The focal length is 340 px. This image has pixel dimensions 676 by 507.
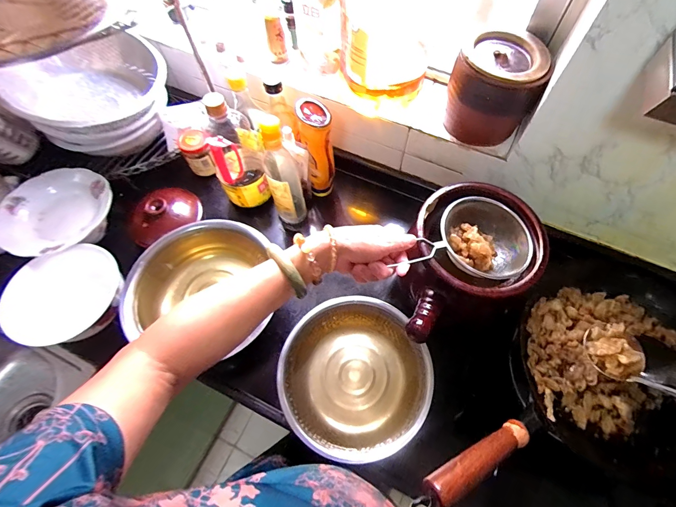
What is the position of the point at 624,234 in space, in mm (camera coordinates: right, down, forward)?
(562, -37, 630)

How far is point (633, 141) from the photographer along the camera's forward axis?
466 millimetres

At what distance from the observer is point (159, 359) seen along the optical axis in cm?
33.9

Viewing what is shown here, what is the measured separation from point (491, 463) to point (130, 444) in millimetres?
360

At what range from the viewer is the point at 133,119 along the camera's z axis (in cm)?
69.2

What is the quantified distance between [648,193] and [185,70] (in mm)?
1017

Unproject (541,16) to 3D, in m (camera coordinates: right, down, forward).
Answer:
(0.335, -0.391, 0.527)

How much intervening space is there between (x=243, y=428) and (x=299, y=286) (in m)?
1.222

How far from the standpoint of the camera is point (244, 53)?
0.731 meters

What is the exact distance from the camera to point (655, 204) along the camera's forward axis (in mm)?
540

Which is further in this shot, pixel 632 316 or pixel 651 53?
pixel 632 316

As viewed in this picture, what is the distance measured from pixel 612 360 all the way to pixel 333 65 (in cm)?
68.1

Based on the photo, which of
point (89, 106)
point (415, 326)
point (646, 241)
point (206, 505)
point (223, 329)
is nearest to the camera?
point (206, 505)

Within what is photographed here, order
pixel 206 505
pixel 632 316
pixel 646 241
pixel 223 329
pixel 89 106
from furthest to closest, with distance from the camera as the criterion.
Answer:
pixel 89 106, pixel 646 241, pixel 632 316, pixel 223 329, pixel 206 505

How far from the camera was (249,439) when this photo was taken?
137.2 centimetres

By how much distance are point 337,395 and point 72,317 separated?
543mm

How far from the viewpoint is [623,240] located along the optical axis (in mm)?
643

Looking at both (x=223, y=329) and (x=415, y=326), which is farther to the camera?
(x=415, y=326)

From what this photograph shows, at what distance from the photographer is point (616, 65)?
0.402 metres

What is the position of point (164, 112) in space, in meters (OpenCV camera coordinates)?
(-0.371, -0.305, 0.738)

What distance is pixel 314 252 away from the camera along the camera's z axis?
0.403 metres

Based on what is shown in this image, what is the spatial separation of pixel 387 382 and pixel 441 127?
0.486m

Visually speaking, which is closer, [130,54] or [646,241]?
[646,241]
